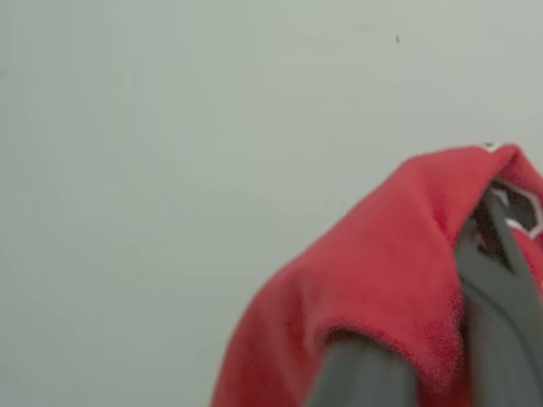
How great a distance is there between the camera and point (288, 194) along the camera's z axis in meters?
0.648

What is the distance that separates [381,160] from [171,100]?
0.240 m

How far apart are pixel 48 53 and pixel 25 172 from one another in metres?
0.097

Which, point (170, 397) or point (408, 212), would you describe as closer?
point (408, 212)

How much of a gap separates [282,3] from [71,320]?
1.110 ft

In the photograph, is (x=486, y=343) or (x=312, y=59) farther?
(x=312, y=59)

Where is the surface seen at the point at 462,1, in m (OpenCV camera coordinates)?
(0.215, -0.232, 0.659)

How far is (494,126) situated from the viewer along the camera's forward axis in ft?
2.414

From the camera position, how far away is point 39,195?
0.552 metres

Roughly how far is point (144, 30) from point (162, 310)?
26.1 cm

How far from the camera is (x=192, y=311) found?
2.123 ft

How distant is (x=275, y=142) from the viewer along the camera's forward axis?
0.622 metres

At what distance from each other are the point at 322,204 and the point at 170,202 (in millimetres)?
159

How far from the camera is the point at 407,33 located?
64.3cm

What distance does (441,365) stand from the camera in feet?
0.252

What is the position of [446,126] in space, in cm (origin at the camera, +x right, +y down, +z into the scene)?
(20.7, -9.1, 70.8)

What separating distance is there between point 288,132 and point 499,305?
21.90 inches

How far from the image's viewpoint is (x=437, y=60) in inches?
26.40

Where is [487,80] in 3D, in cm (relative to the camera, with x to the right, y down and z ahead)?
(26.2, -15.0, 71.0)

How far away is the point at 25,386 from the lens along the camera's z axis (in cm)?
60.2

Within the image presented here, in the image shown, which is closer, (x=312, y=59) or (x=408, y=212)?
(x=408, y=212)
